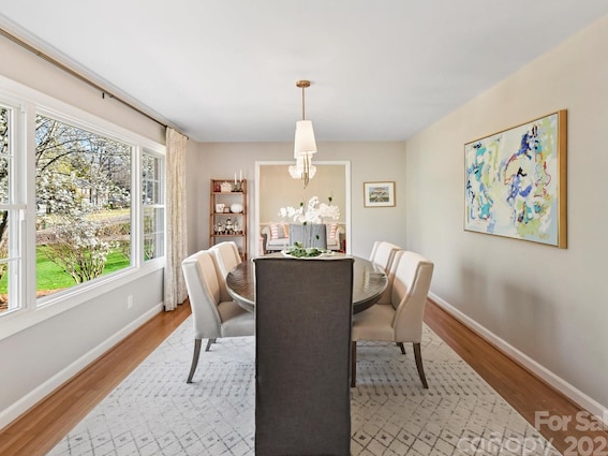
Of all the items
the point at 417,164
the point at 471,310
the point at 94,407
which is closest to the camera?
the point at 94,407

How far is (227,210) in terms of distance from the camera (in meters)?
5.42

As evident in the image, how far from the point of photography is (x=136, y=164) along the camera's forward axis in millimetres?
3595

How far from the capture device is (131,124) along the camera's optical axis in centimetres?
344

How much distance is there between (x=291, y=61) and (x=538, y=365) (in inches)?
116

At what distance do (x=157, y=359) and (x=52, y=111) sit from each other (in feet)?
6.89

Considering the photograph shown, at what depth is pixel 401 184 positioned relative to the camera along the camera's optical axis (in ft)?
18.0

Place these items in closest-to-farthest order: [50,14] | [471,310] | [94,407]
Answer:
[50,14] → [94,407] → [471,310]

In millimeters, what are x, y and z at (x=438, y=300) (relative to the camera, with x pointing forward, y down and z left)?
(4381, 947, -1752)

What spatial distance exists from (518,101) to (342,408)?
2.68 meters

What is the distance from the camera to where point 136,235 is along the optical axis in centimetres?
364

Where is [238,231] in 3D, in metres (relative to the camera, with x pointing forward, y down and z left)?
(5.39, 0.05, 1.06)

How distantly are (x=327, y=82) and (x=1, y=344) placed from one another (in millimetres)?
2946

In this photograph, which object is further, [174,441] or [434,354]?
[434,354]

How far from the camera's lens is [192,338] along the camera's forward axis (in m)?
3.32

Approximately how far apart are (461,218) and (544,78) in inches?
63.6

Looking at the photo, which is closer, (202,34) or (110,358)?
(202,34)

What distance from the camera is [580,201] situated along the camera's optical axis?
2.14 metres

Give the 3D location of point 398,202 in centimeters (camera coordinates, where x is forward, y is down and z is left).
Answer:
(548, -43, -156)

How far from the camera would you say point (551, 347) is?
2.42m

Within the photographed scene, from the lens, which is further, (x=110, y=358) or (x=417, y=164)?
(x=417, y=164)

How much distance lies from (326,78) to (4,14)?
6.92ft

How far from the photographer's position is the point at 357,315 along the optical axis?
2.50m
